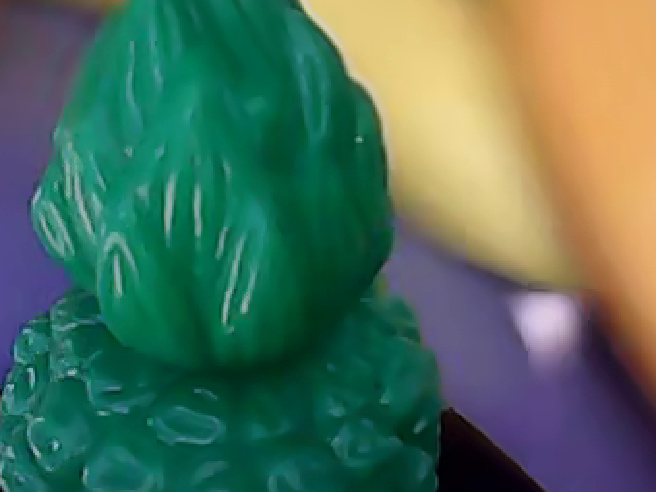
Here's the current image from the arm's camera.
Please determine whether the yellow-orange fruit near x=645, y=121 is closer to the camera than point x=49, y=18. yep
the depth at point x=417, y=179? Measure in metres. It's roughly 0.183 metres from the lens.
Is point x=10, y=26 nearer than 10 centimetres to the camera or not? nope
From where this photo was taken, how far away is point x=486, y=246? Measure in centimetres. That's 18.3 centimetres.
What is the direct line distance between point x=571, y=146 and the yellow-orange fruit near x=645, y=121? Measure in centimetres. 1.1 centimetres or so.
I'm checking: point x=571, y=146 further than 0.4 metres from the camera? nope
